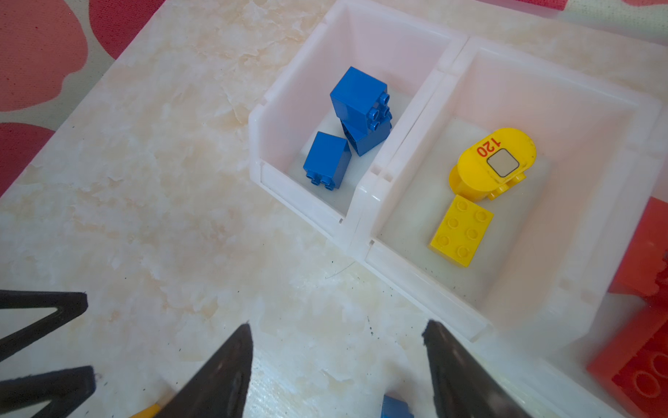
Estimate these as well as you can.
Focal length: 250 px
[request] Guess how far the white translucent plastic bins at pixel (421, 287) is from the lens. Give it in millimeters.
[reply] Maybe 180 mm.
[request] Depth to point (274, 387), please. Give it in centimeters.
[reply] It's roughly 22.4 cm from the lens.
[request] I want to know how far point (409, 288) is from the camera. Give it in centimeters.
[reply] Around 18.7 cm.
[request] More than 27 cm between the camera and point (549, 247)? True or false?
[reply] False
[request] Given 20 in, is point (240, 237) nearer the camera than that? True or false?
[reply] True
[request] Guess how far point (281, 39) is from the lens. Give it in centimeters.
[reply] About 32.5 cm from the camera.
